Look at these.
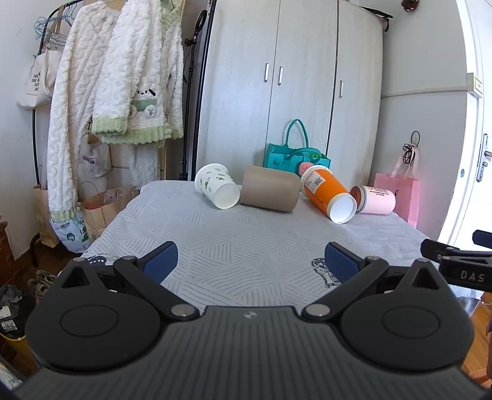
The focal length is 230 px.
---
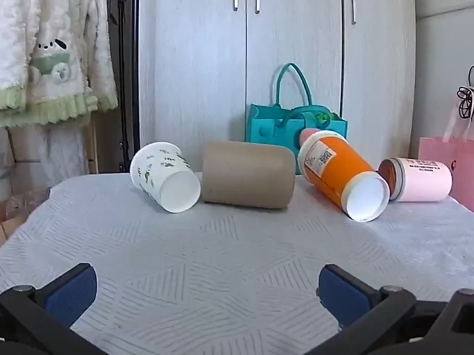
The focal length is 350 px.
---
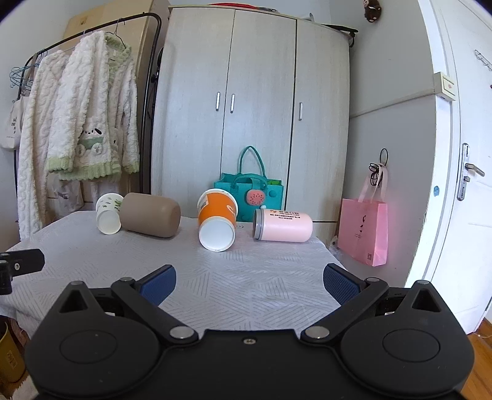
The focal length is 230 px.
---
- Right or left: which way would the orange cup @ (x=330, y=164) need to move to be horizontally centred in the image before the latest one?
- left
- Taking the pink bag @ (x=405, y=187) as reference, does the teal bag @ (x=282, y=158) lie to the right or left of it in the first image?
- left
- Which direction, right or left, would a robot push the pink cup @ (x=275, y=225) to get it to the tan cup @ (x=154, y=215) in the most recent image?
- left
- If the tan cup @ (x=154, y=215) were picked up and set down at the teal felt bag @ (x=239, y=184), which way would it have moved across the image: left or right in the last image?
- right
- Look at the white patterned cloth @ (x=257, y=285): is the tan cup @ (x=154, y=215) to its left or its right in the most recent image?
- left
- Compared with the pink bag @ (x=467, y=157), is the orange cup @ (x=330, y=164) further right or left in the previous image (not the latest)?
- left
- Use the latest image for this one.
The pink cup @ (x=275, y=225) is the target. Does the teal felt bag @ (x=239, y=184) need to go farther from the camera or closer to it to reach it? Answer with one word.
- closer
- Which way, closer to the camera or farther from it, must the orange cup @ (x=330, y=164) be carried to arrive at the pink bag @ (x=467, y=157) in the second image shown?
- farther
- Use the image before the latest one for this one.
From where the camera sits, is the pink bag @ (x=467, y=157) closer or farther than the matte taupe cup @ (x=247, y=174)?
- farther
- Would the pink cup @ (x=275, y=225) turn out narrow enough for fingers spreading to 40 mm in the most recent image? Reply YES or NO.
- NO
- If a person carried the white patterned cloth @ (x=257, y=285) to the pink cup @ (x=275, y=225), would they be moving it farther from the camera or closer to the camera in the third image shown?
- farther
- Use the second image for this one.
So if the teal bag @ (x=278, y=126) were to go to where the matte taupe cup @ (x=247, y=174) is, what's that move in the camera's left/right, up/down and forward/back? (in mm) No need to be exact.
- 153 mm to the left / 149 mm down / 532 mm back
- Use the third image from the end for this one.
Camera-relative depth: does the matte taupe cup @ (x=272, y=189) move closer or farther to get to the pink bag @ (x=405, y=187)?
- farther
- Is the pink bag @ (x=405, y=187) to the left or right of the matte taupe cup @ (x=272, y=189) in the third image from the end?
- right
